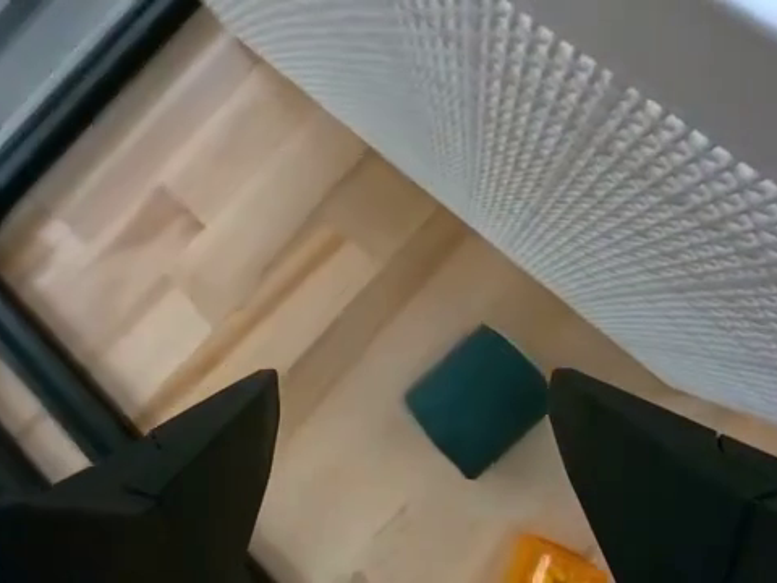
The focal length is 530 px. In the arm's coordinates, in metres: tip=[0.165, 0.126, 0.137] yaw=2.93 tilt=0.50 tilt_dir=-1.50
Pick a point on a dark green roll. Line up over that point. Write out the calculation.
Dark green roll: at (478, 400)
Where the gripper would land: (435, 375)
Gap right in the picture: about 0.018 m
Gap up in the picture: about -0.011 m
Picture right, in the arm's axes = (cos(yaw), sin(yaw)) = (cos(2.93), sin(2.93)) = (-0.978, 0.210)
Picture up, in the arm's axes = (-sin(yaw), cos(yaw)) = (-0.210, -0.978)
Move = gap right * picture right + gap up * picture up = 0.018 * (-0.978, 0.210) + (-0.011) * (-0.210, -0.978) = (-0.015, 0.015) m
Target = tip + move = (0.165, 0.126) + (-0.015, 0.015) = (0.150, 0.141) m
Length of the move = sqrt((-0.015)^2 + 0.015^2) = 0.021 m
Lined up to begin with (within 0.02 m)? 0.021 >= 0.02, so no
